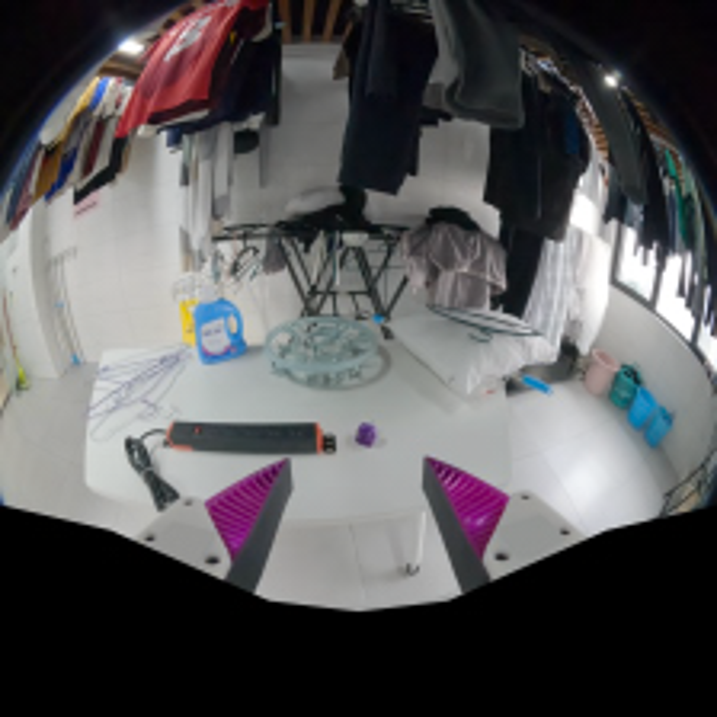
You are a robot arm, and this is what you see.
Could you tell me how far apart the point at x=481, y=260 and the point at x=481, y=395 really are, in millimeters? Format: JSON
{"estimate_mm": 878}
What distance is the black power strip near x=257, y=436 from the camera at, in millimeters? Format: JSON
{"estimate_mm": 493}
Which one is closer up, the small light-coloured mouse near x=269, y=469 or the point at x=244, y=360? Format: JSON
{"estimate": null}
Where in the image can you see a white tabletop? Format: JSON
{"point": [481, 411]}
